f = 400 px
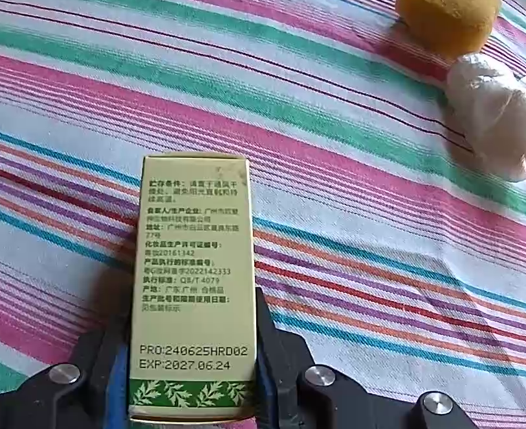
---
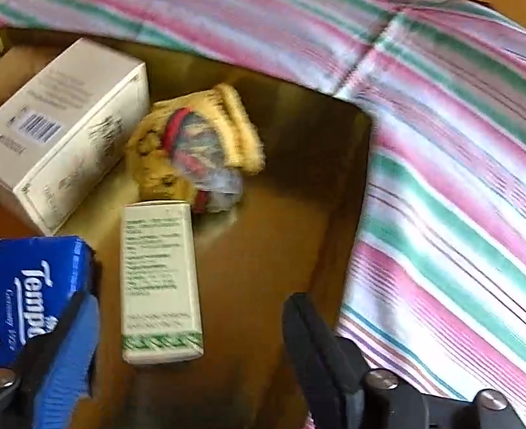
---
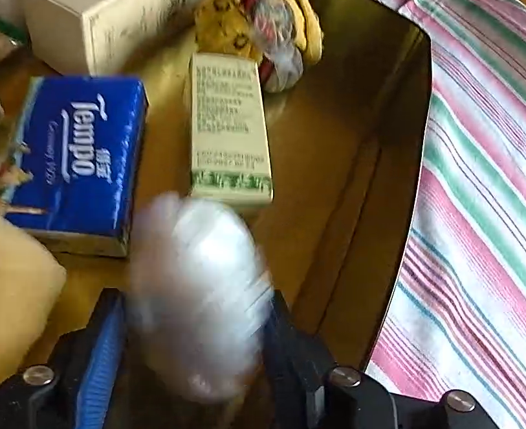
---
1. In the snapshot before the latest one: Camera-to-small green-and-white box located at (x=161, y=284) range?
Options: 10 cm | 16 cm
16 cm
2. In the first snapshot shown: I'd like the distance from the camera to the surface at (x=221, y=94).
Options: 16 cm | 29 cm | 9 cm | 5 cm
16 cm
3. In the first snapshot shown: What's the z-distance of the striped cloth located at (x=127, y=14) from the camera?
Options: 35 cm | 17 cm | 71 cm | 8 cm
17 cm
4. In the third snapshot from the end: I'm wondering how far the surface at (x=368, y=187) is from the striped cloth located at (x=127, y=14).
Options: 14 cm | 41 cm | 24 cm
14 cm
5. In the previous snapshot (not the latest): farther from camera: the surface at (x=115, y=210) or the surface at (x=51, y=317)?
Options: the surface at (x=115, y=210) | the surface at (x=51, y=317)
the surface at (x=115, y=210)
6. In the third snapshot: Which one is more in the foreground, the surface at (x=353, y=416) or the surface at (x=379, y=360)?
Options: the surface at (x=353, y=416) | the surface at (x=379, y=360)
the surface at (x=353, y=416)
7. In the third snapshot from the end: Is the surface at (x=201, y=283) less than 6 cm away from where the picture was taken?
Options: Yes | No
No
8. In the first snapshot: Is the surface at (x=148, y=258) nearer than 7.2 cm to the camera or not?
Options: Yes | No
No
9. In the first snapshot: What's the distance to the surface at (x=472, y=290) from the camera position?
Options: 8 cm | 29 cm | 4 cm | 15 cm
15 cm
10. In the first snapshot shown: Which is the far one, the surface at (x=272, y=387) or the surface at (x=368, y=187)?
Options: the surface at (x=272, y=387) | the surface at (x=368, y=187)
the surface at (x=368, y=187)
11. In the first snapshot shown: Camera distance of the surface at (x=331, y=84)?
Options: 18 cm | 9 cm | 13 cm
18 cm
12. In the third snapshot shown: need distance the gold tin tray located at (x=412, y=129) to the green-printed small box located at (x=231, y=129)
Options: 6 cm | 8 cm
8 cm
